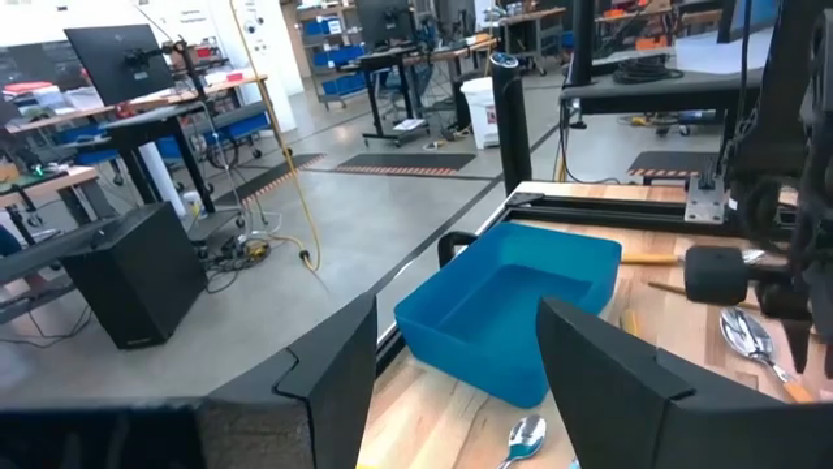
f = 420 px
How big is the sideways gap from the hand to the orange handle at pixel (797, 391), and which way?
332 millimetres to the right.
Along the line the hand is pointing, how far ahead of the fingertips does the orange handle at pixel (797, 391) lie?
Roughly 215 millimetres.
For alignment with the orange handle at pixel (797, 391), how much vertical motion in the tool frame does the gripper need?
205 millimetres down.
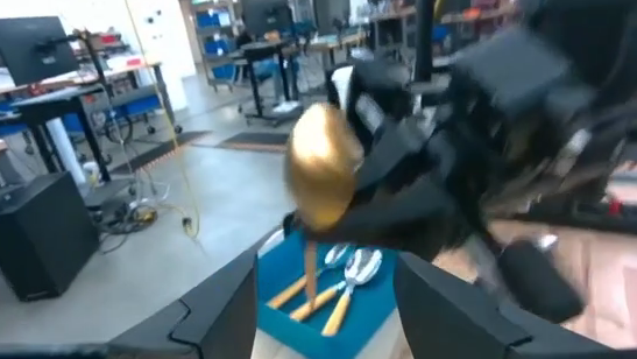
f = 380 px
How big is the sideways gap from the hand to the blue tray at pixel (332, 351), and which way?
32 millimetres to the right.
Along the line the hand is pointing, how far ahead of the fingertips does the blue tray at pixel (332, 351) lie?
Roughly 233 millimetres.
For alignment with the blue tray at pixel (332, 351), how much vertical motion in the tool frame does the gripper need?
237 millimetres down.
